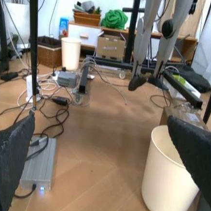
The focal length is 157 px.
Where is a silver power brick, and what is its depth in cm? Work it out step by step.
Pixel: (40, 164)
Endpoints: (35, 184), (43, 137)
Span in the image = sqrt((43 - 35)**2 + (184 - 137)**2) = 48 px
Real span ~ 23.1 cm
Depth = focal length * real span / span in the image = 157 * 23.1 / 48 = 75.6 cm
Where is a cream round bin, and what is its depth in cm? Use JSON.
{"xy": [168, 174], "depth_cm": 56.3}
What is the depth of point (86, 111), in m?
1.280
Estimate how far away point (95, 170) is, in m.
0.836
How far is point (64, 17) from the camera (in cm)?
231.2
